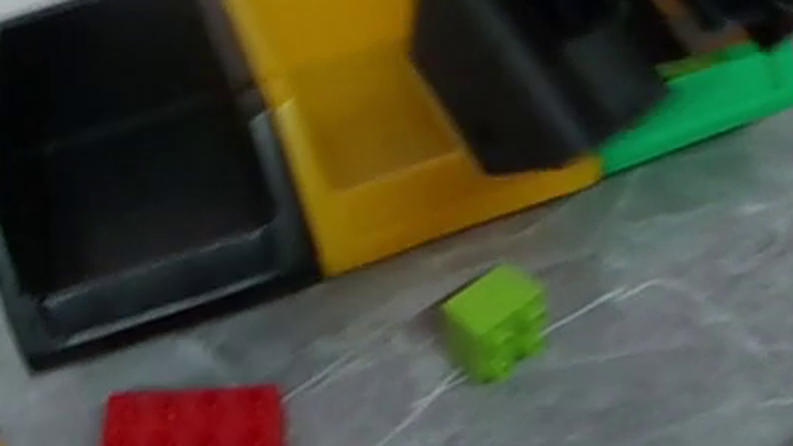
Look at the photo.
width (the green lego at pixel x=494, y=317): 0.041m
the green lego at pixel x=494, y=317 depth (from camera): 0.287m
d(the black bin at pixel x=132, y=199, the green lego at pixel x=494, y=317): 0.193m
